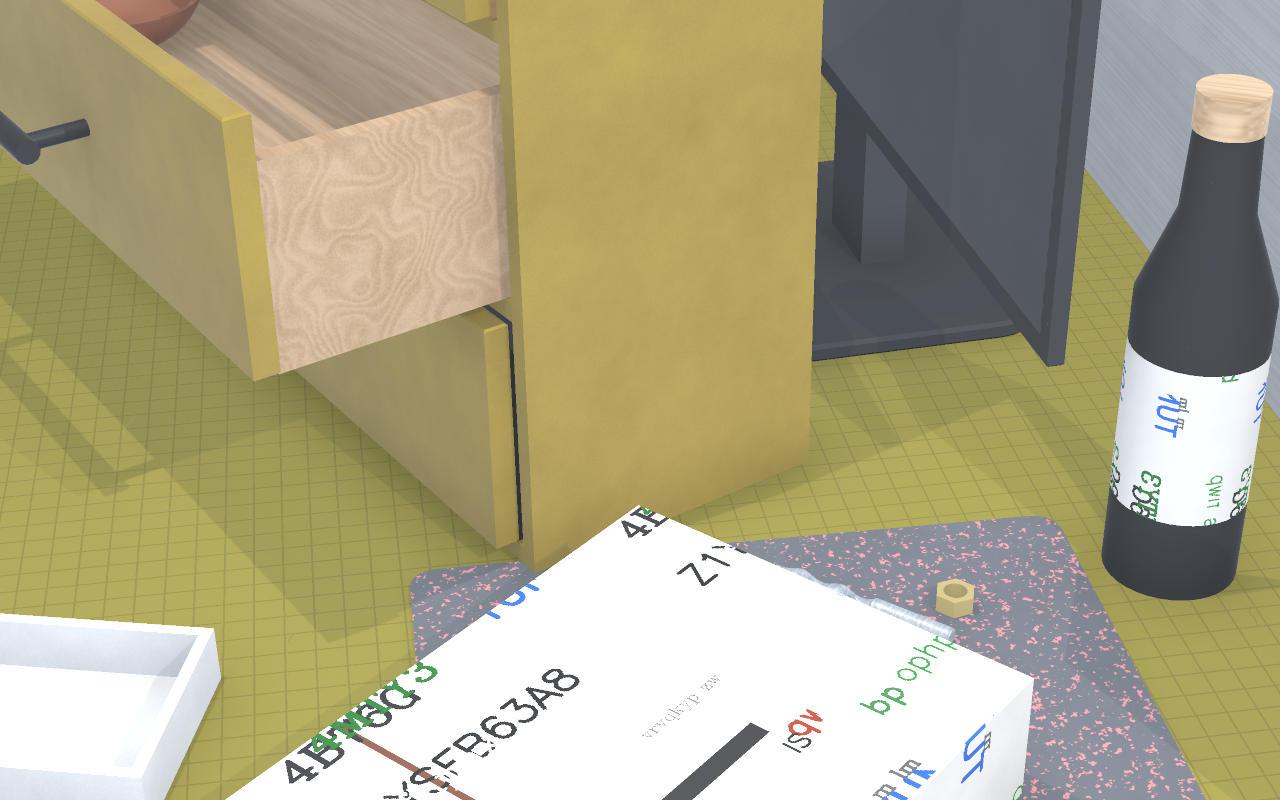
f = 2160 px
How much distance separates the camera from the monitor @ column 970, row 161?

985 millimeters from the camera.

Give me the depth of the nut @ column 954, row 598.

Maybe 940 millimeters.

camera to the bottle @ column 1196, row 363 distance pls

The camera is 892 millimeters from the bottle @ column 1196, row 363.

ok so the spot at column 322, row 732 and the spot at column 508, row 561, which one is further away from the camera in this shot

The spot at column 508, row 561, by depth.

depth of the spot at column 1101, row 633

The depth is 932 millimeters.

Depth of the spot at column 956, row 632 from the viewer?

934 millimeters, roughly.

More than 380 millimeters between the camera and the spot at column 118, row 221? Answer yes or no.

Yes

